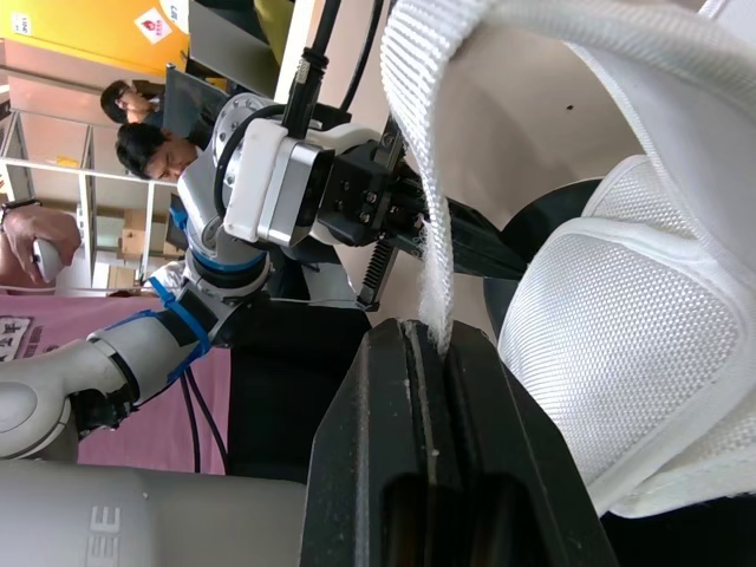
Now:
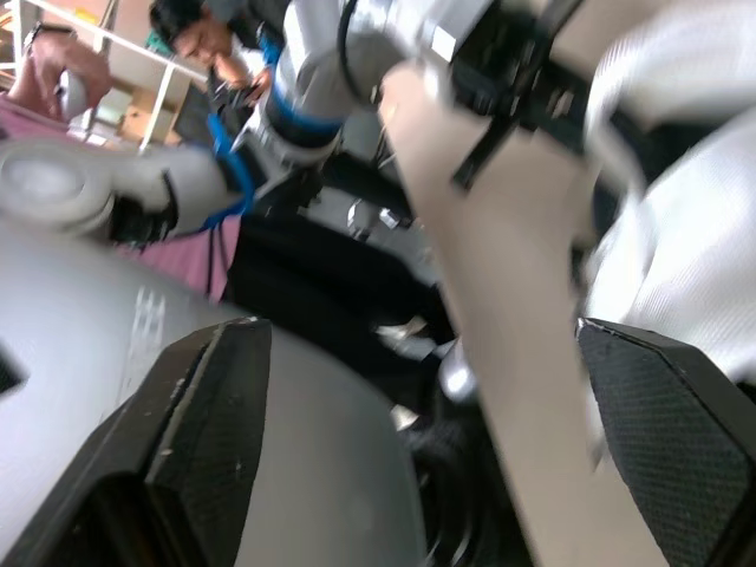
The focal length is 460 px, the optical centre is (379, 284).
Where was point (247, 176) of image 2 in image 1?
[196, 323]
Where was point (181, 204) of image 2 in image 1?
[137, 377]
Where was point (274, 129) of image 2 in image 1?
[205, 280]
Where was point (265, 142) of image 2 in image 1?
[201, 290]
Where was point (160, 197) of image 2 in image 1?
[114, 379]
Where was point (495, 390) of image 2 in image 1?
hidden
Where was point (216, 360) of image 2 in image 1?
on the gripper
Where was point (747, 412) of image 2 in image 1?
on the gripper
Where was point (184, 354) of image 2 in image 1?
on the gripper
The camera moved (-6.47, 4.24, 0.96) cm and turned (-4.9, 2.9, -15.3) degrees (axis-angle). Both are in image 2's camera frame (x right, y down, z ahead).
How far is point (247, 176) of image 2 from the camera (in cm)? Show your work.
In image 1: (196, 323)
Lens distortion: small
With the camera's turn undone = (196, 323) rotated by (4.9, -2.9, 15.3) degrees = (170, 231)
Disparity in x = 170 - 247 = -77 px
Pixels from centre = 170 - 379 = -209 px
Depth = (focal length · move right - pixels from centre · move ahead) / disparity = (460 · (-6.47) - (-209) · 0.96) / (-77) = (-2976.2 - (-200.64)) / (-77) = -2775.56 / (-77) = 36.0 cm
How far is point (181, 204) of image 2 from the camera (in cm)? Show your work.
In image 1: (137, 377)
Lens distortion: small
With the camera's turn undone = (137, 377) rotated by (4.9, -2.9, 15.3) degrees = (97, 268)
Disparity in x = 97 - 181 = -84 px
Pixels from centre = 97 - 379 = -282 px
Depth = (focal length · move right - pixels from centre · move ahead) / disparity = (460 · (-6.47) - (-282) · 0.96) / (-84) = (-2976.2 - (-270.72)) / (-84) = -2705.48 / (-84) = 32.2 cm
